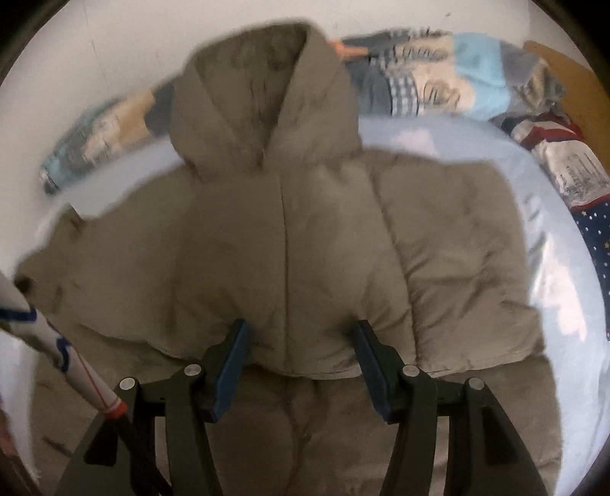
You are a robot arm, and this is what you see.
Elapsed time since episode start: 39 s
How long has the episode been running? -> The episode has been running for 39 s.
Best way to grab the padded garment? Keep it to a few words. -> Pinch a fabric fold gently
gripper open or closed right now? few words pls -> Open, jaws apart
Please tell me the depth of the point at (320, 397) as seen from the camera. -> 10.5 centimetres
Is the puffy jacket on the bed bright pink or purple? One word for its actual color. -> Brown
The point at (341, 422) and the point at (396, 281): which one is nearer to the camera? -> the point at (341, 422)
